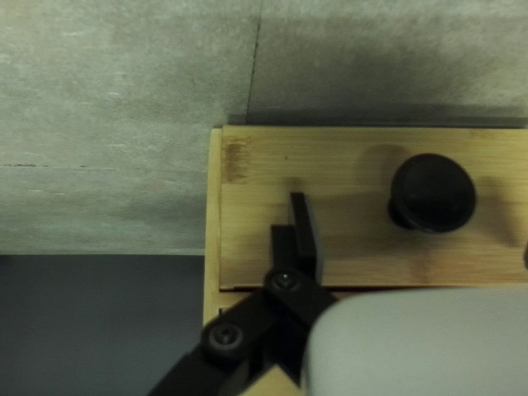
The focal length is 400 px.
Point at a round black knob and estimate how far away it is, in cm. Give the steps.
Pixel: (434, 192)
Endpoints: (390, 186), (476, 200)
Size in the image = sqrt((476 - 390)^2 + (200 - 186)^2) = 87 px
Real size: about 3.3 cm
Depth = focal length * real size / size in the image = 400 * 3.3 / 87 = 15.2 cm
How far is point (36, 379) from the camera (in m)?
0.510
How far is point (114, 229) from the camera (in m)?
0.404
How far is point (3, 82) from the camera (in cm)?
16.2
